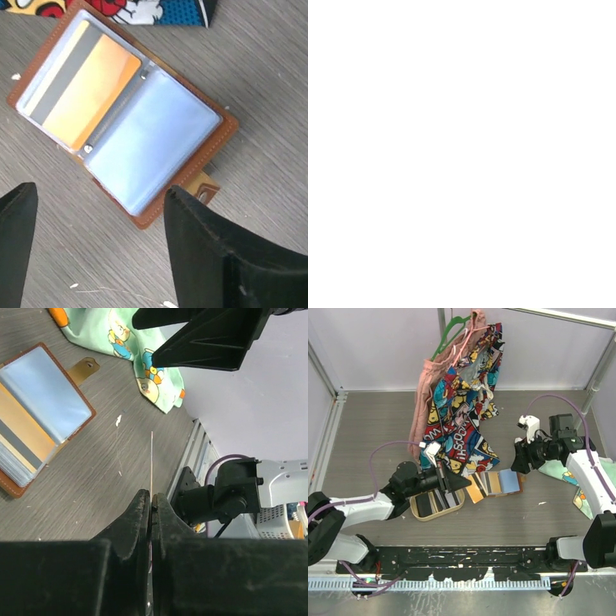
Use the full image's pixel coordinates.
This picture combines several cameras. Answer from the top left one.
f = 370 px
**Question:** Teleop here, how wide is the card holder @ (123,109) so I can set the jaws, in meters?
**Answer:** 0.099 meters

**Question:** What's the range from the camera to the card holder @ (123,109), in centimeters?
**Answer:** 27.3 centimeters

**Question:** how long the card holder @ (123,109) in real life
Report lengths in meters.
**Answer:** 0.154 meters

